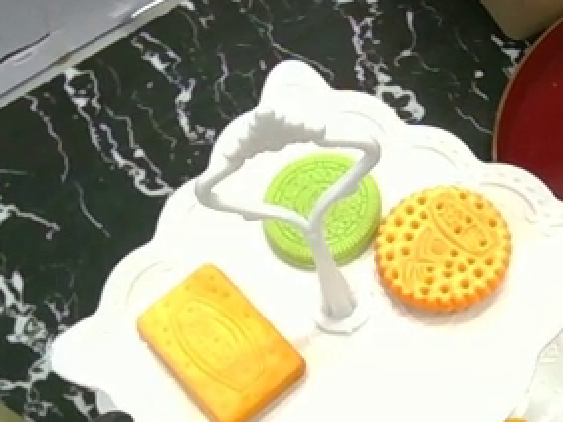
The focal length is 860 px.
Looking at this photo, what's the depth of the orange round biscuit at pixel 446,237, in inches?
11.8 inches

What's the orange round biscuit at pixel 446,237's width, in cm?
4.6 centimeters

